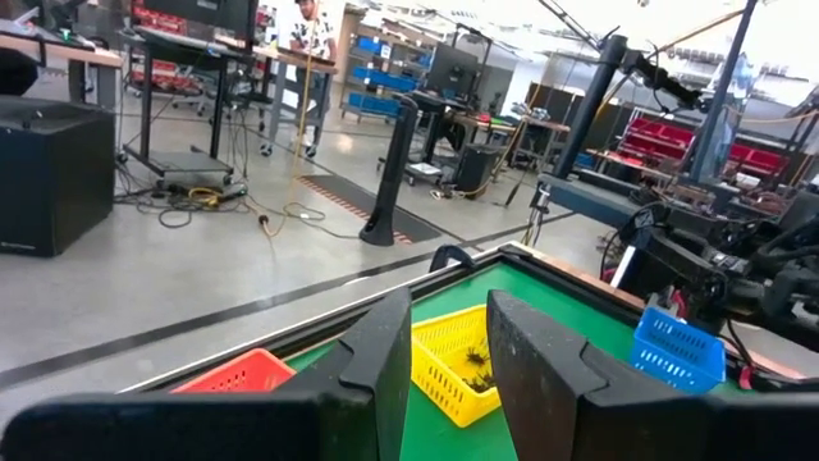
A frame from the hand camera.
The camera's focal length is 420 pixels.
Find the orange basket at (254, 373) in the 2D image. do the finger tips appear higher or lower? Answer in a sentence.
In the 2D image, the finger tips appear higher than the orange basket at (254, 373).

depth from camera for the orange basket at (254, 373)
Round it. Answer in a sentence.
Along the camera's viewing axis, the orange basket at (254, 373) is 34 centimeters out.

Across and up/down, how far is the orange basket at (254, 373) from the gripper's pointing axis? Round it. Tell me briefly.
Go 14 centimeters left and 17 centimeters down.

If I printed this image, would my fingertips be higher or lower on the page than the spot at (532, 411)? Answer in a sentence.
In the image, the fingertips appear higher than the spot at (532, 411).

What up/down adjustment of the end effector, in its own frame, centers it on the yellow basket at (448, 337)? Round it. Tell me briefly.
Move the gripper 23 centimeters down.

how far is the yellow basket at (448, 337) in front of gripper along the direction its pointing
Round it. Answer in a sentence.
Depth-wise, along the approach, the yellow basket at (448, 337) lies in front of the fingers by 33 centimeters.

